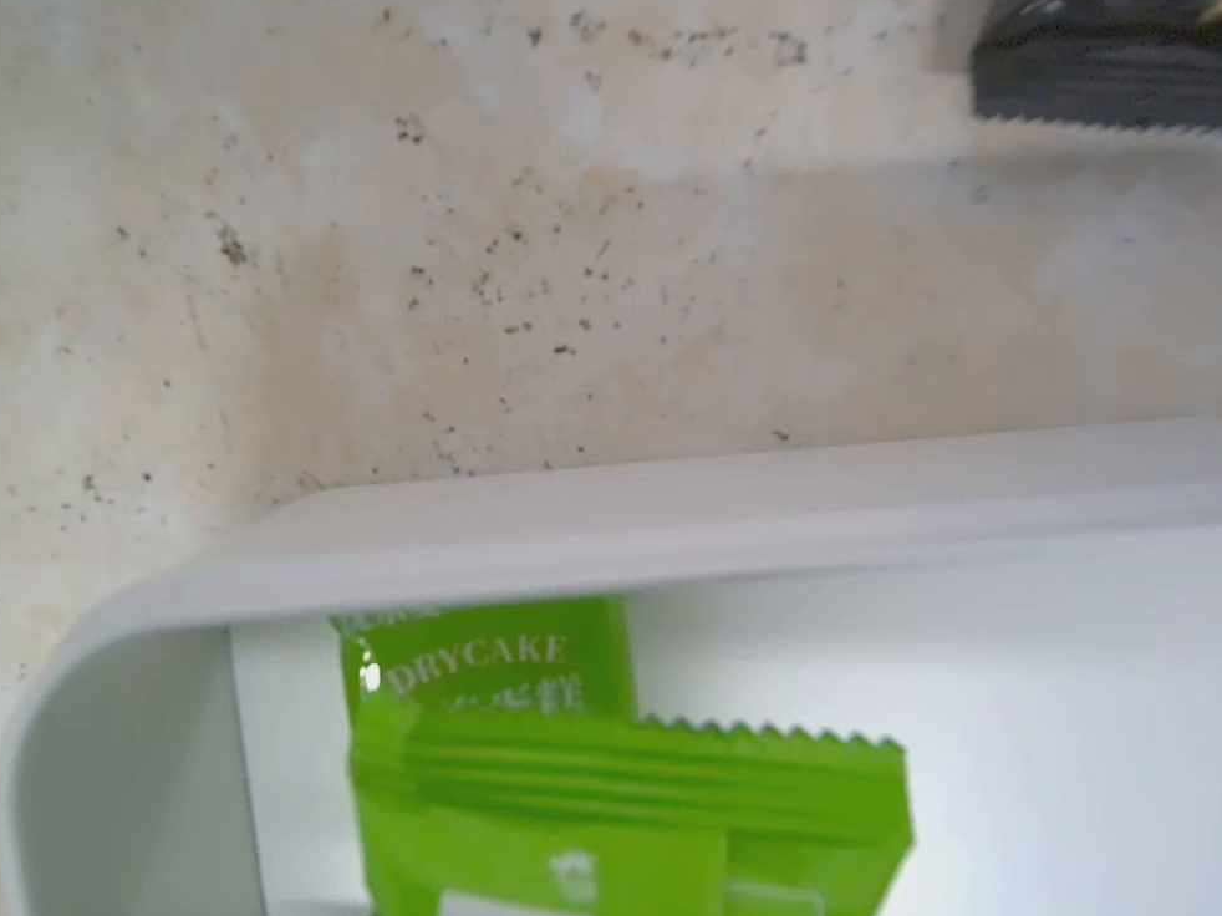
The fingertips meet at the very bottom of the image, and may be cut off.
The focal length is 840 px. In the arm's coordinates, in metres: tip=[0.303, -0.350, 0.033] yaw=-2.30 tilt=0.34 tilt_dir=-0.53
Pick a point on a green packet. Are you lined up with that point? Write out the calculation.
Green packet: pixel (629, 884)
Spot straight below the gripper: (573, 907)
Gap right in the image ≈ 0.007 m
Gap up in the image ≈ 0.019 m
Image right, in the arm's axes = (cos(yaw), sin(yaw)) = (cos(-2.30), sin(-2.30)) = (-0.666, -0.746)
Image up, in the arm's axes = (-sin(yaw), cos(yaw)) = (0.746, -0.666)
Move = gap right × image right + gap up × image up = 0.007 × (-0.666, -0.746) + 0.019 × (0.746, -0.666) = (0.010, -0.018) m
New position = tip + move = (0.303, -0.350) + (0.010, -0.018) = (0.313, -0.368) m
Length of the move = √(0.010² + (-0.018)²) = 0.021 m
Lined up (within 0.02 m)? 0.021 ≥ 0.02, so no
